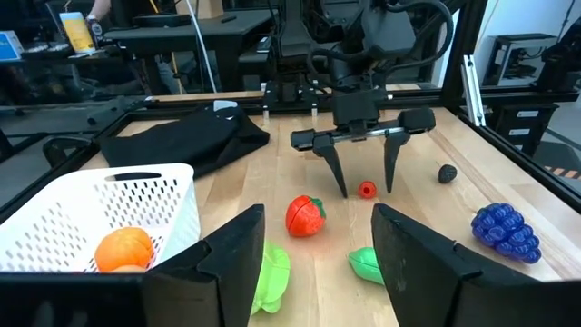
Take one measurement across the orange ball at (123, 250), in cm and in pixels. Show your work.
Real size ≈ 3.8 cm
Edges: (121, 228), (125, 265)
Apparent size = √((125 - 121)² + (265 - 228)²) = 37 px
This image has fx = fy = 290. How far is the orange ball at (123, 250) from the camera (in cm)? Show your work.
Depth = focal length × real size / apparent size = 290 × 3.8 / 37 = 29.8 cm
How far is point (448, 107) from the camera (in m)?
0.664
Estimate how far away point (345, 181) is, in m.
0.435
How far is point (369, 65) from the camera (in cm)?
34.4
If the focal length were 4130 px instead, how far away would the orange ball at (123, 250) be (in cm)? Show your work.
Depth = focal length × real size / apparent size = 4130 × 3.8 / 37 = 424.2 cm
